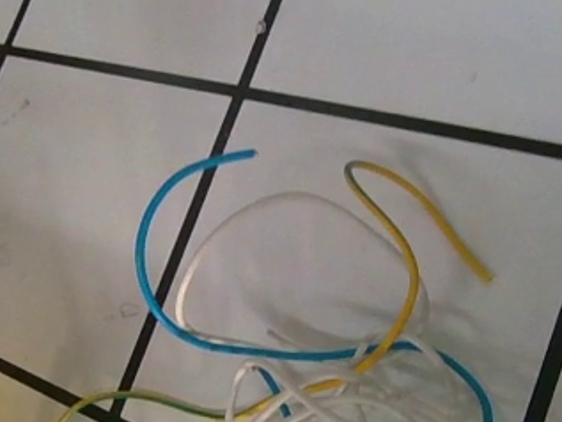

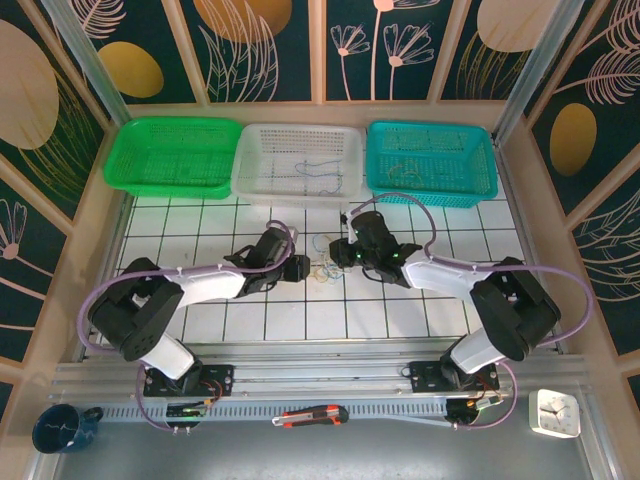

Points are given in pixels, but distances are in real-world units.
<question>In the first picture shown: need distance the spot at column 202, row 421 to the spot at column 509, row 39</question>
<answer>12.3 centimetres</answer>
